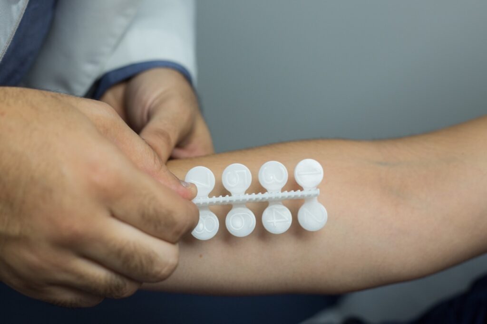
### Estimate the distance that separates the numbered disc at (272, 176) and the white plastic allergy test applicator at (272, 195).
1.5 centimeters

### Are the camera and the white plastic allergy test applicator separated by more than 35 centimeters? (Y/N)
Y

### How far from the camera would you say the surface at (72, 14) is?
59.8 centimeters

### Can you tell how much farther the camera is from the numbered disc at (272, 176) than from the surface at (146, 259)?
6.0 centimeters

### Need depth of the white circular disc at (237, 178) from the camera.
44.2 centimeters

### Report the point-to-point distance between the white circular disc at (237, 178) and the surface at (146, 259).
8.1 centimeters

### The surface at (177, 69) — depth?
63.2 centimeters

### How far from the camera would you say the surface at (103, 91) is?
64.2 centimeters

